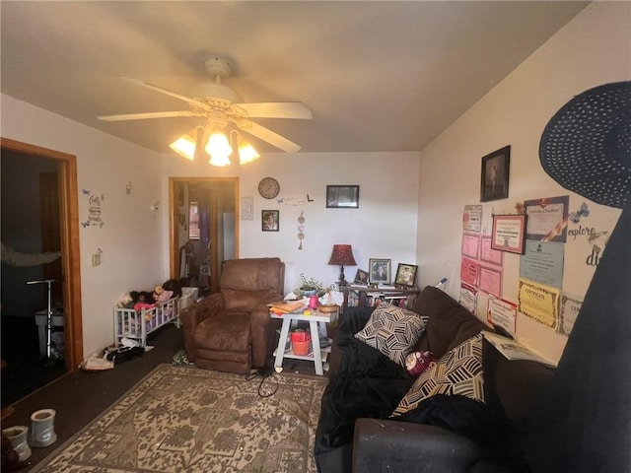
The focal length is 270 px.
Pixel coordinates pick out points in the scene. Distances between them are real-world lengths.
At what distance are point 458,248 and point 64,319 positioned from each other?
139 inches

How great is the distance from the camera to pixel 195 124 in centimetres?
246

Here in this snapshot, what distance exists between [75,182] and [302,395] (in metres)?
2.73

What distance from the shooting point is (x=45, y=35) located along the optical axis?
1.29 m

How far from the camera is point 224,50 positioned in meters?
1.38

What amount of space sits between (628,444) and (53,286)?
13.8 feet

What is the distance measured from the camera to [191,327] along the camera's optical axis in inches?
99.5

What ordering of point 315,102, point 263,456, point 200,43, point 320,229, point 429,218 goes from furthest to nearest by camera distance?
point 320,229
point 429,218
point 315,102
point 263,456
point 200,43

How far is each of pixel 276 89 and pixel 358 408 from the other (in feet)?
6.48

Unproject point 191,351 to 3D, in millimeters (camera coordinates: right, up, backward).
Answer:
(-1165, -1082, -2549)

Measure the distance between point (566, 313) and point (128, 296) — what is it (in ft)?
12.3

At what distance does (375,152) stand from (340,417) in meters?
2.88

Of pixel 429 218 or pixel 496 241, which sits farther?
pixel 429 218

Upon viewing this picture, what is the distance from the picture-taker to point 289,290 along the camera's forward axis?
3.57 meters

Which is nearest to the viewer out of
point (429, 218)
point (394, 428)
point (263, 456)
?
point (394, 428)

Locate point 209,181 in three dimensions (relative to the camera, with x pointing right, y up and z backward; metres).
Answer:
(-1.42, 0.73, -3.62)

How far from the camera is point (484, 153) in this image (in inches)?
71.5

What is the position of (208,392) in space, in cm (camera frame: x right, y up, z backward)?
(-86, -126, -219)

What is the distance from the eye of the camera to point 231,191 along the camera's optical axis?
5.11 metres

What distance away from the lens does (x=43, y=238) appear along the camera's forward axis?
3.05m

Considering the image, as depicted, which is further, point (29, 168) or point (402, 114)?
point (29, 168)

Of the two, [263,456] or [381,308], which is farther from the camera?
[381,308]

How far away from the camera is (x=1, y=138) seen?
1.91 metres
